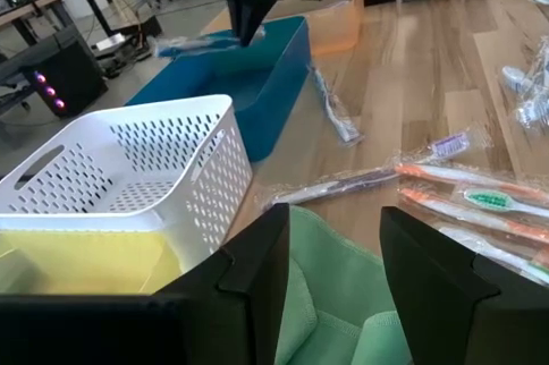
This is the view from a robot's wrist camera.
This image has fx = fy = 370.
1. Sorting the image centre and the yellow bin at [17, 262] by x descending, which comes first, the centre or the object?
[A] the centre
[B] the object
[A] the centre
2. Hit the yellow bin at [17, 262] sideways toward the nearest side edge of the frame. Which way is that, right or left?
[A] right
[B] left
[B] left
